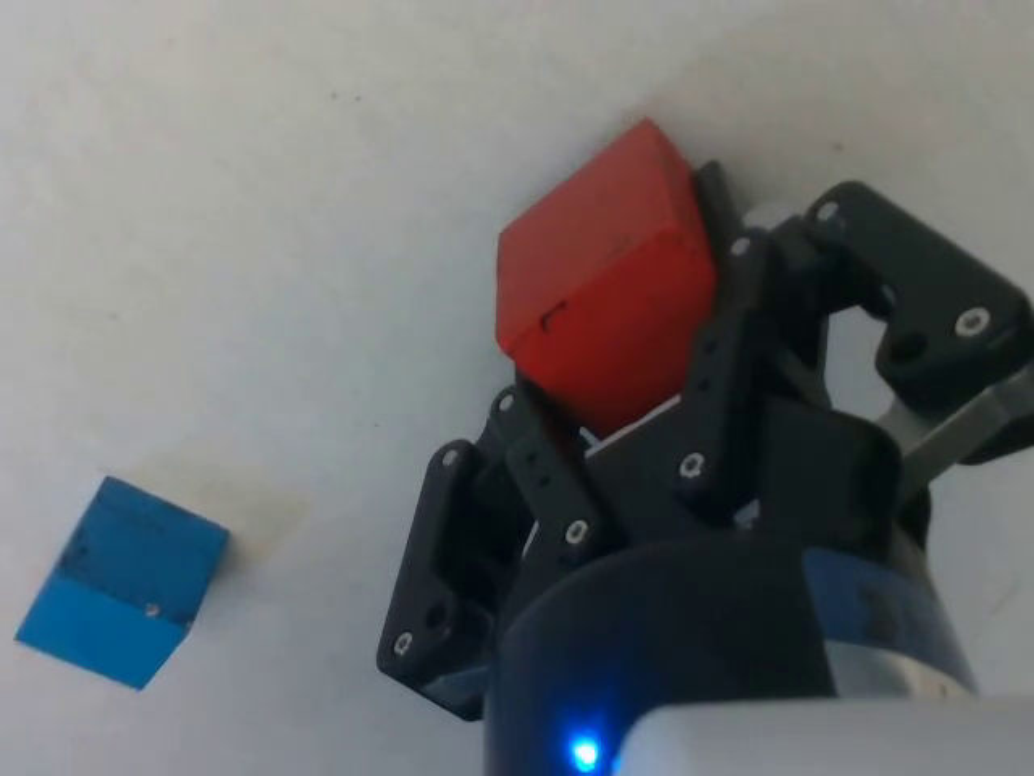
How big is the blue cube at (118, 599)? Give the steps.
True span ≈ 6.6 cm
Edge pixels: (84, 668), (167, 502)
Span in pixels = sqrt((167 - 84)^2 + (668 - 502)^2) = 186 px
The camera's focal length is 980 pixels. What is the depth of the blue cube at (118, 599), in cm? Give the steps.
Depth = focal length * true span / span in pixels = 980 * 6.6 / 186 = 34.8 cm
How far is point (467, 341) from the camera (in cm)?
32.2
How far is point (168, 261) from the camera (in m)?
0.308
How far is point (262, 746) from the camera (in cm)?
48.6
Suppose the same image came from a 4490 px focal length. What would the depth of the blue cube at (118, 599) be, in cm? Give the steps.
Depth = focal length * true span / span in pixels = 4490 * 6.6 / 186 = 159.3 cm
